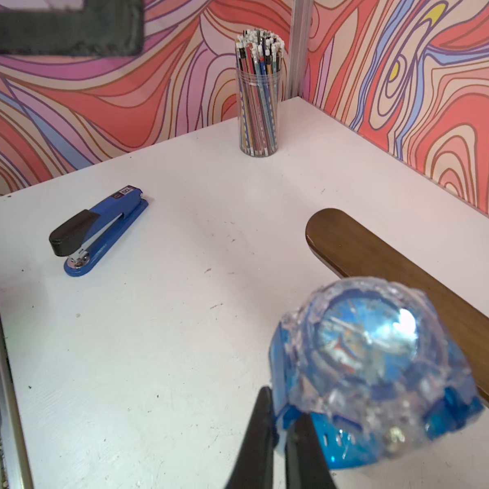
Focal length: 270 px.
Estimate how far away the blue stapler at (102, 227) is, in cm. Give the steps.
Real span ≈ 14.1 cm
Edge pixels: (63, 256), (143, 199)
Span in the image = √((143 − 63)² + (256 − 199)²) = 98 px
Depth = focal length × real span / span in the image = 270 × 14.1 / 98 = 38.8 cm
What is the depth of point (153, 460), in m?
0.265
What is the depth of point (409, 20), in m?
0.520
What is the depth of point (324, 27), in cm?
65.8
